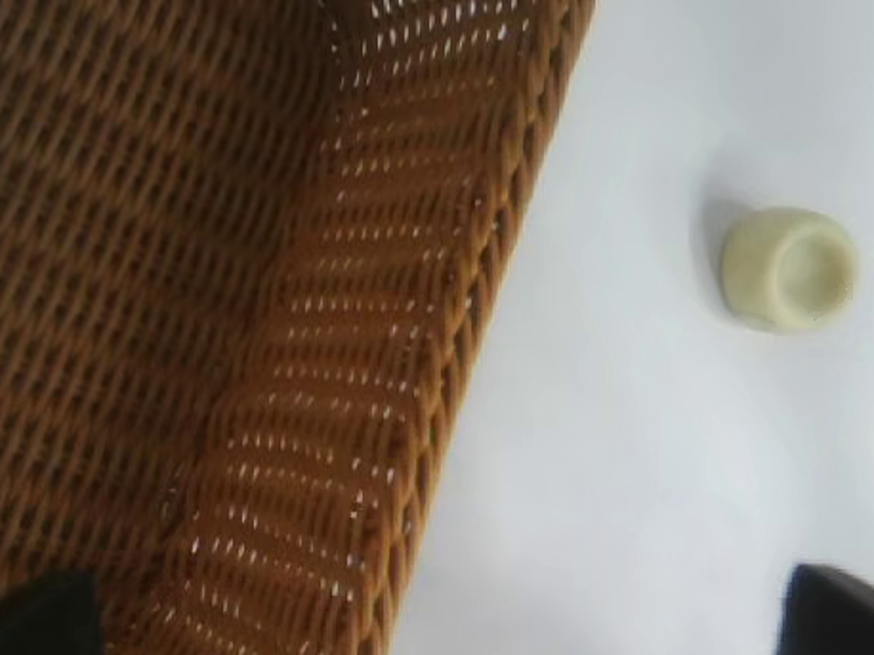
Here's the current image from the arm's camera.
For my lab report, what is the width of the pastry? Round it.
7 cm
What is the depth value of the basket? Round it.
25 cm
